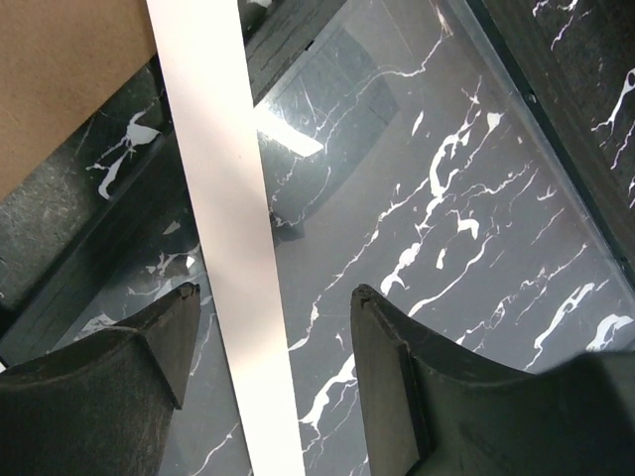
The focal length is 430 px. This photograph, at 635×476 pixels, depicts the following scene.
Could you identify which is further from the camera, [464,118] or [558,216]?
[558,216]

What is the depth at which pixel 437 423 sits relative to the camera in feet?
0.209

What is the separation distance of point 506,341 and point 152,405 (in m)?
0.221

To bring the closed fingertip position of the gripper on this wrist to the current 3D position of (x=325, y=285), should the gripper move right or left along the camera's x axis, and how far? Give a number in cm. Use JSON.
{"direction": "right", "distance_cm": 2.0}

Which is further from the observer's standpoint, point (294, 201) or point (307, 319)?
point (307, 319)

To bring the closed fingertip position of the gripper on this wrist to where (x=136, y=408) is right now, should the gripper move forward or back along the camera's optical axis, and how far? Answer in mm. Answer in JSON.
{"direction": "back", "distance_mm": 62}

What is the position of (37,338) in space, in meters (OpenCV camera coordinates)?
(-0.103, 0.037, 0.152)

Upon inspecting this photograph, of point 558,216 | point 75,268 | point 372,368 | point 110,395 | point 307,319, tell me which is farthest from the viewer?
point 558,216

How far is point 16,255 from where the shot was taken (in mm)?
139

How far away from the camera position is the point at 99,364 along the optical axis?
2.95 inches

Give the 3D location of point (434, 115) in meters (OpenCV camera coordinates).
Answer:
(0.048, -0.051, 0.181)

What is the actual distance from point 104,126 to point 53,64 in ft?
0.072

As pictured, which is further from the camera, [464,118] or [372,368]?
[464,118]

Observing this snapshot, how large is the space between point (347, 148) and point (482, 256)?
99 mm

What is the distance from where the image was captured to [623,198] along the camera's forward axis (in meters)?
0.242

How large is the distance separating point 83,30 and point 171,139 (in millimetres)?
40

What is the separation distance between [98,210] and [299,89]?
0.271 ft

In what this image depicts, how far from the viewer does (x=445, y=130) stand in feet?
0.609

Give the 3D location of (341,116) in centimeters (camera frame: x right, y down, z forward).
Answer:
(0.9, -4.6, 16.6)

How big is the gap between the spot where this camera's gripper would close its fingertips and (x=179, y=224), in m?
0.044

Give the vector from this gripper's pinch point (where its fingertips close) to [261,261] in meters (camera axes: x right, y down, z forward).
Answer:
(-0.007, -0.010, 0.023)

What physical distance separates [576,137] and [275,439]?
0.673 feet

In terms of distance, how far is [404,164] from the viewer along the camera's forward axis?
0.184 metres

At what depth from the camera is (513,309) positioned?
24.8 centimetres

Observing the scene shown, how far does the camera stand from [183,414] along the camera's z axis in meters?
0.190

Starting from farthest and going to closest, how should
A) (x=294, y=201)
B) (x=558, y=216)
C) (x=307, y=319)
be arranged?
(x=558, y=216) → (x=307, y=319) → (x=294, y=201)

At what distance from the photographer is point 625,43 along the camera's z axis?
20.5cm
